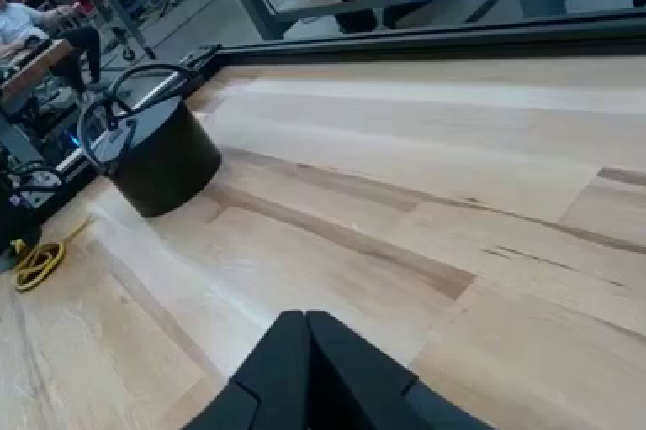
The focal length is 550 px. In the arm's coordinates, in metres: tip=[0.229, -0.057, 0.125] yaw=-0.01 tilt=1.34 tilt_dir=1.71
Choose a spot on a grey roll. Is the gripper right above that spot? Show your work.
Grey roll: pixel (160, 162)
Spot straight below the gripper: below the image
Offset right in the image ≈ -0.162 m
Offset up in the image ≈ 0.368 m
Image right, in the arm's axes = (cos(yaw), sin(yaw)) = (cos(-0.01), sin(-0.01)) = (1.000, -0.010)
Image up, in the arm's axes = (-sin(yaw), cos(yaw)) = (0.010, 1.000)
Move = offset right × image right + offset up × image up = -0.162 × (1.000, -0.010) + 0.368 × (0.010, 1.000) = (-0.158, 0.370) m
Goal = tip + move = (0.229, -0.057) + (-0.158, 0.370) = (0.071, 0.313) m
Length of the move = √((-0.158)² + 0.370²) = 0.402 m
Lined up (within 0.02 m)? 0.402 ≥ 0.02, so no
